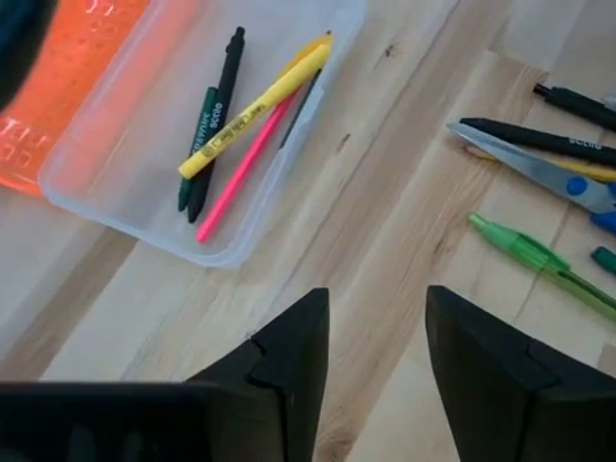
Input: Quick check: fingertips to the pink pencil at <268, 130>, along the approach axis, how far? Answer in centimeters. Digits only.
Output: 17.7
Input: How much farther forward along the gripper's axis is the green pen at <511, 241> than the fingertips? Answer in centimeters. Digits only.
Output: 11.7
Input: Give the up/down error between the gripper's forward axis and the pink pencil at <268, 130>, measured in the wrist camera view. Answer in centimeters. Digits only. Use signs: + is down.
Output: -2.8
Input: Which way is the pink pencil at <268, 130> from the gripper, left or right?
Output: left
Input: Looking at the image, does the green pen at <511, 241> sit to the right of the end effector? (Y/N)
Output: Y
